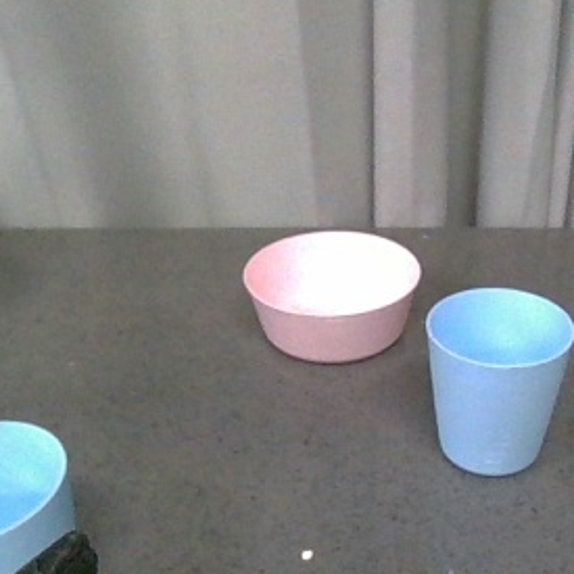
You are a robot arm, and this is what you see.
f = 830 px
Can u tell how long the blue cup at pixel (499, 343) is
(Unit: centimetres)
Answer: Roughly 10.4cm at its longest.
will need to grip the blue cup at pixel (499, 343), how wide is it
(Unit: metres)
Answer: Something like 0.065m.
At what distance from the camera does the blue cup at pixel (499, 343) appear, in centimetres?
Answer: That's 47.8cm.
